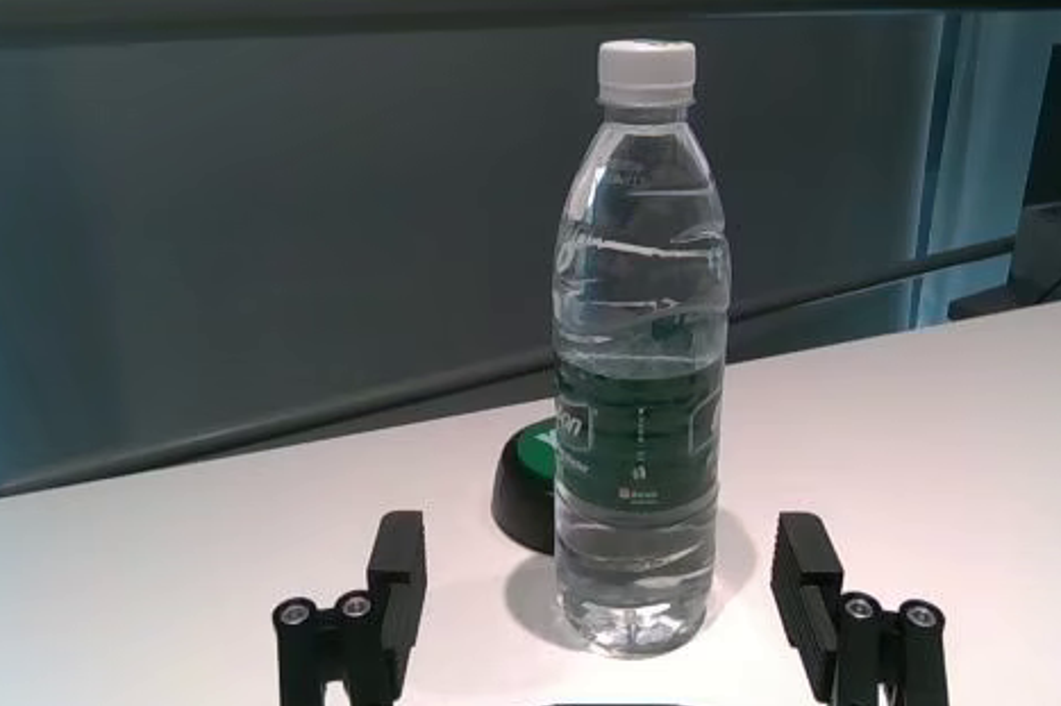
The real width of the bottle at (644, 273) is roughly 60 millimetres.
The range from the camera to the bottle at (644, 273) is 295 millimetres.
